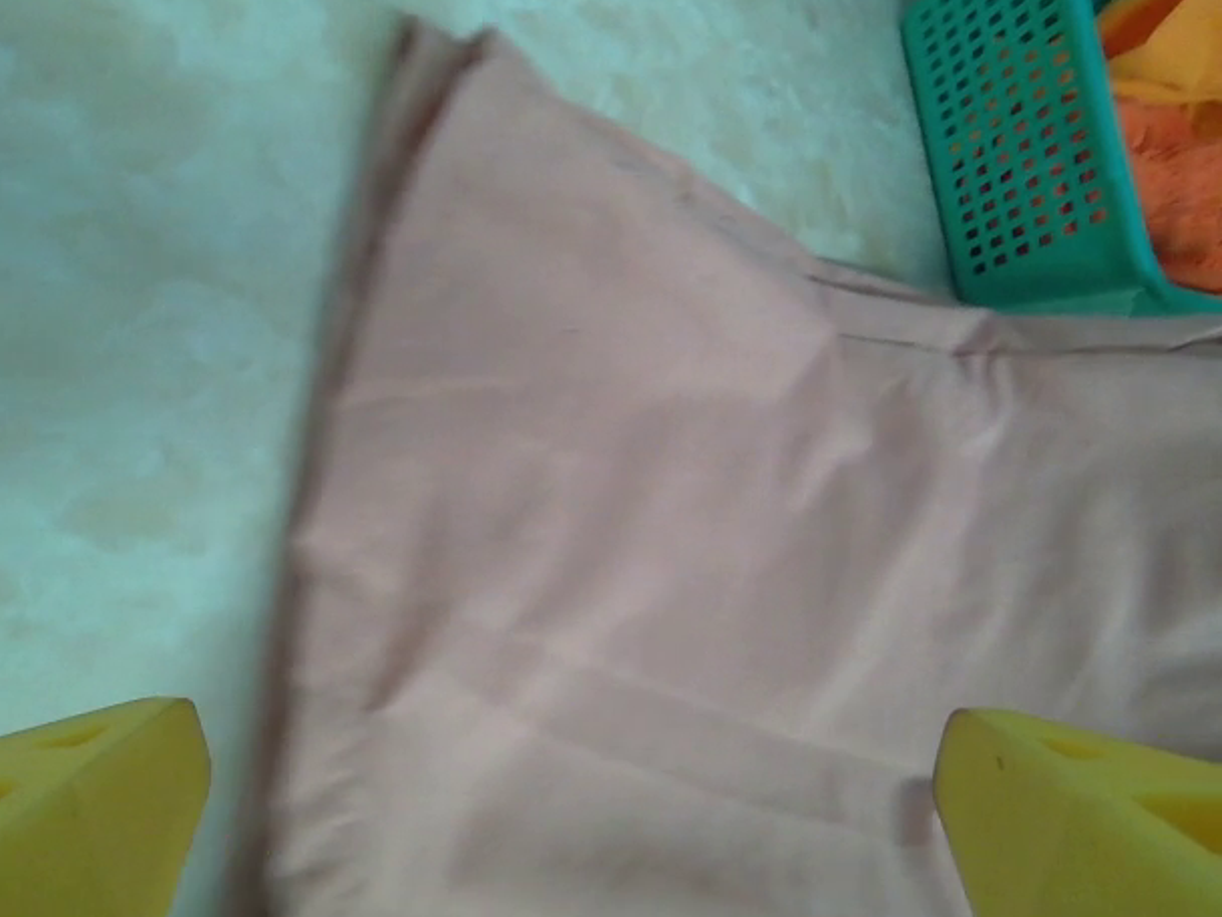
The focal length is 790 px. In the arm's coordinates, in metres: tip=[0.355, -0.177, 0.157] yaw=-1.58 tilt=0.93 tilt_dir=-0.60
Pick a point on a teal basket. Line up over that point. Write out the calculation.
Teal basket: pixel (1028, 161)
Spot straight below the gripper: (239, 703)
Offset right in the image ~ 0.347 m
Offset up in the image ~ 0.271 m
Image right, in the arm's axes = (cos(yaw), sin(yaw)) = (cos(-1.58), sin(-1.58)) = (-0.009, -1.000)
Image up, in the arm's axes = (-sin(yaw), cos(yaw)) = (1.000, -0.009)
Move = offset right * image right + offset up * image up = 0.347 * (-0.009, -1.000) + 0.271 * (1.000, -0.009) = (0.268, -0.349) m
New position = tip + move = (0.355, -0.177) + (0.268, -0.349) = (0.623, -0.526) m
Length of the move = sqrt(0.268**2 + (-0.349)**2) = 0.440 m
Lined up already (within 0.02 m)? 0.440 >= 0.02, so no
